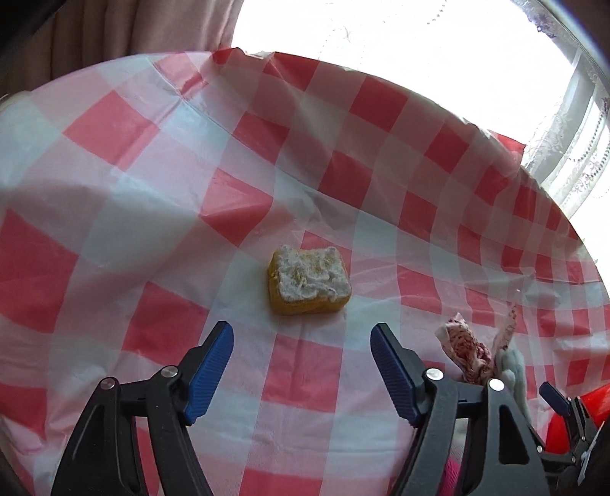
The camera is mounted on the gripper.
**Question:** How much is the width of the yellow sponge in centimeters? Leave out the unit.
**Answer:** 6.6

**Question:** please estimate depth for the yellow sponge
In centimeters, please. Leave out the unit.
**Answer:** 18.1

